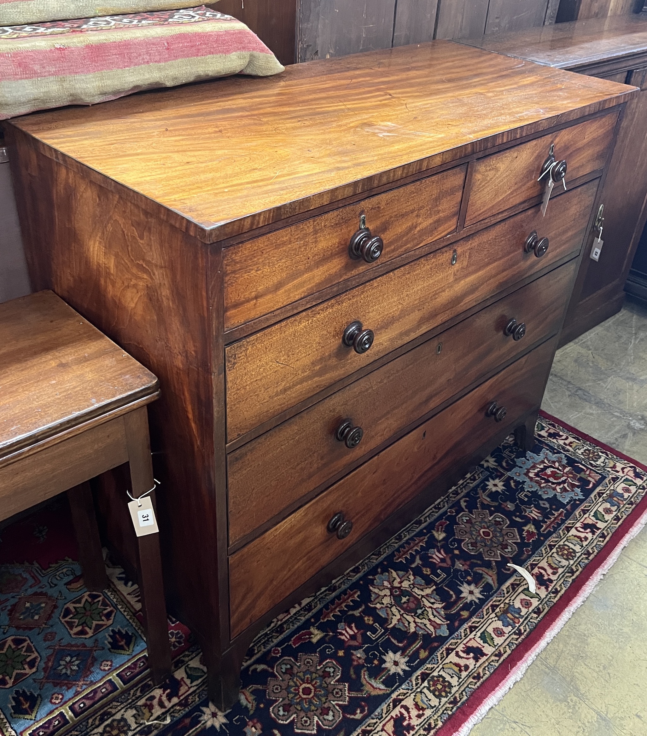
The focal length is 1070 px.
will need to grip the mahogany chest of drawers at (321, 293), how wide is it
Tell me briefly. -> Close to 1.16 metres.
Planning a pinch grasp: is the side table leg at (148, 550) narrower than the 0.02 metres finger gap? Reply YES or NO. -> NO
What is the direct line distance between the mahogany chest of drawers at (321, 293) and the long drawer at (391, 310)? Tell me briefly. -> About 0.24 metres apart.
